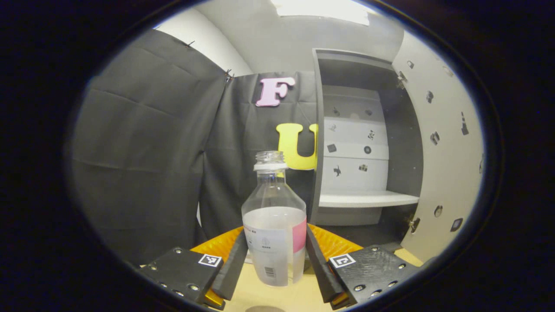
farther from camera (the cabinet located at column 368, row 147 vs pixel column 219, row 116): pixel column 219, row 116
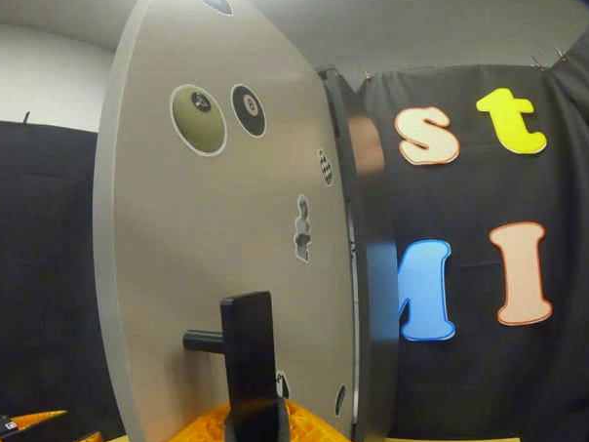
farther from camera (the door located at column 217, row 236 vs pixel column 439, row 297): pixel column 439, row 297
